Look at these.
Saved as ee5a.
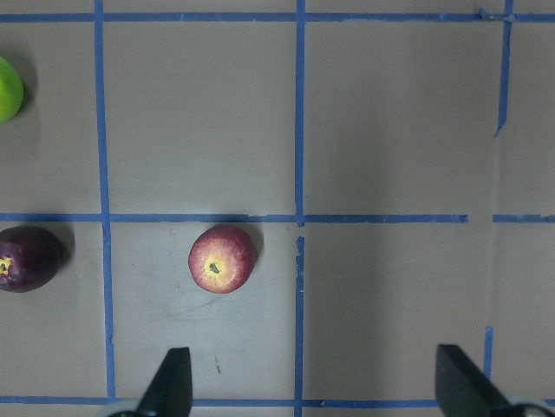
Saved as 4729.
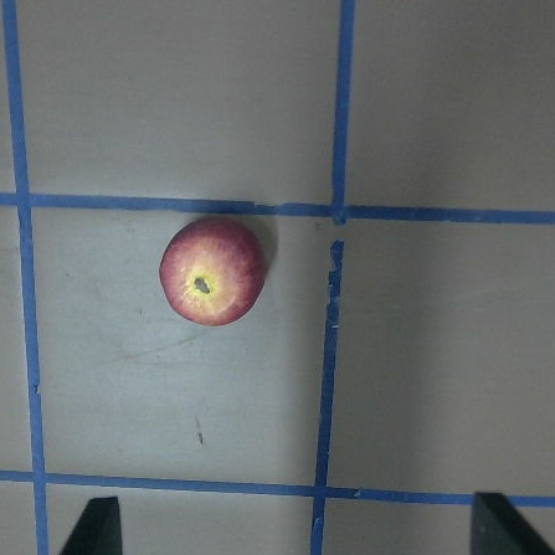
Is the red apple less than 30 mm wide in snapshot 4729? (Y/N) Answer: N.
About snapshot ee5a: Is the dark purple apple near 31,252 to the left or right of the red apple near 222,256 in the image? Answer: left
